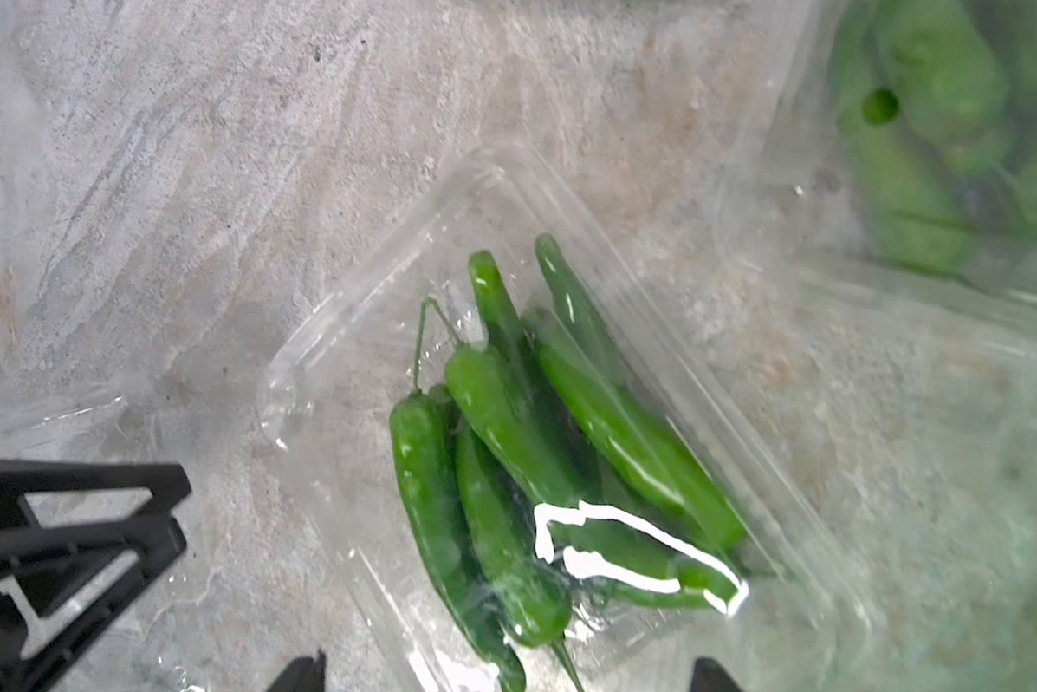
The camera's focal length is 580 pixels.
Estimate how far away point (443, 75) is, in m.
0.255
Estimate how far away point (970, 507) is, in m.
0.184
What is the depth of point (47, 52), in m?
0.363
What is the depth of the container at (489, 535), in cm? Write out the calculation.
Real span ≈ 18.2 cm
Edges: (368, 622), (711, 378)
Span in pixels = √((711 - 368)² + (622 - 378)²) = 421 px
Distance = focal length × real span / span in pixels = 580 × 18.2 / 421 = 25.1 cm
